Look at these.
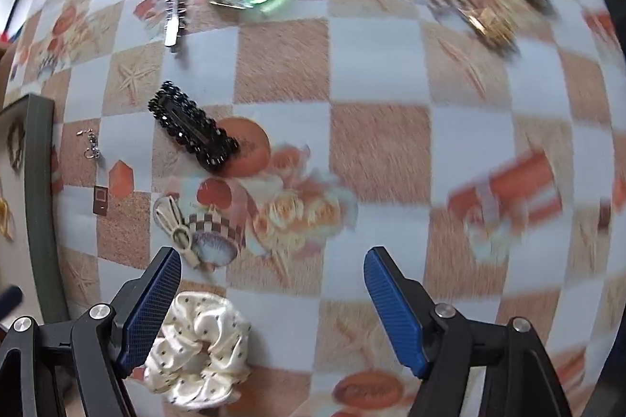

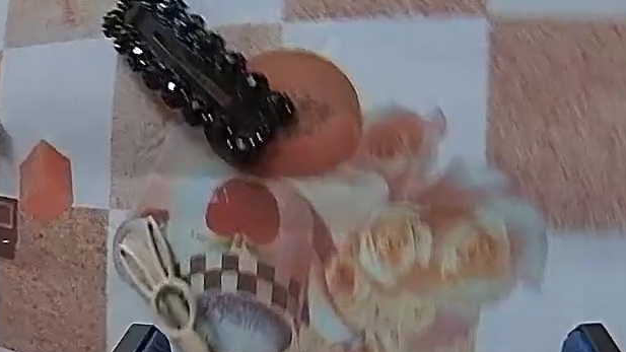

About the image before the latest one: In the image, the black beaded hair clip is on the left.
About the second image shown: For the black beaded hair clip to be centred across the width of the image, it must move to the right.
